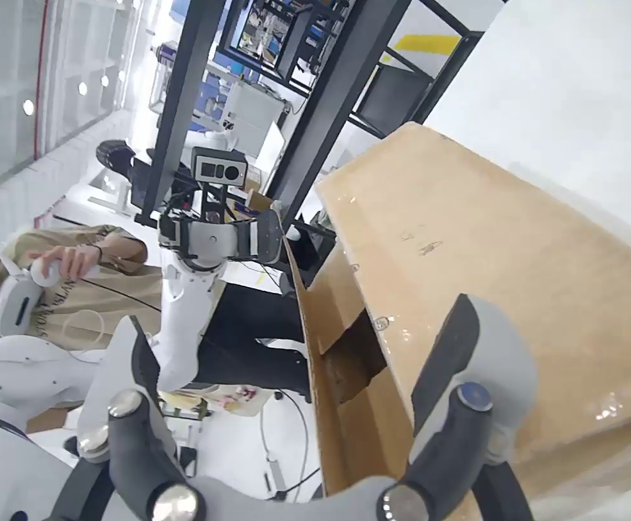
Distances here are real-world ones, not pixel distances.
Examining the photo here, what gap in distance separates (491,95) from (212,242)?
0.463 metres

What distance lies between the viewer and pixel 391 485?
60mm

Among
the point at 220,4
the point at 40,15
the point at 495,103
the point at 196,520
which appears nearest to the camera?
the point at 196,520

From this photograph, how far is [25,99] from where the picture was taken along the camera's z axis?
146.13 inches

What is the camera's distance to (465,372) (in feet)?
0.255

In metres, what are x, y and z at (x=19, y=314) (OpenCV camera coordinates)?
(-0.683, 0.125, 0.671)

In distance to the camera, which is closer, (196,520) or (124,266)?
(196,520)

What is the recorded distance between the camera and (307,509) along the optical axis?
56mm

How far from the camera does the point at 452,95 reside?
553 mm

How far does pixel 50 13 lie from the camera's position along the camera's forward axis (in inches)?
136.29

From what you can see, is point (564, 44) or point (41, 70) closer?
point (564, 44)

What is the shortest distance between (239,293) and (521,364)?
0.746m

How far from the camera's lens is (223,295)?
2.476 ft

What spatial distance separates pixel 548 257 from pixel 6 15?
17.201 ft

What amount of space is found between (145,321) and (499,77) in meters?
0.868

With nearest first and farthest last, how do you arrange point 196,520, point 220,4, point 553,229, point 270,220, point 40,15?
point 196,520
point 553,229
point 270,220
point 220,4
point 40,15

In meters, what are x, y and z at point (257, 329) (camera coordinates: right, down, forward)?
(-0.146, 0.178, 0.775)

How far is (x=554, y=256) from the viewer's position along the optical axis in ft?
0.530

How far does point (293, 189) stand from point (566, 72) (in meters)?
0.589

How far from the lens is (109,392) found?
3.20 inches

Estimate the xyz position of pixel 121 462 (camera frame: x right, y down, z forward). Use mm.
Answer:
(-42, 44, 63)

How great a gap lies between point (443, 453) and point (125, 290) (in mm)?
861

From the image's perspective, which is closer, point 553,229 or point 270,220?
point 553,229
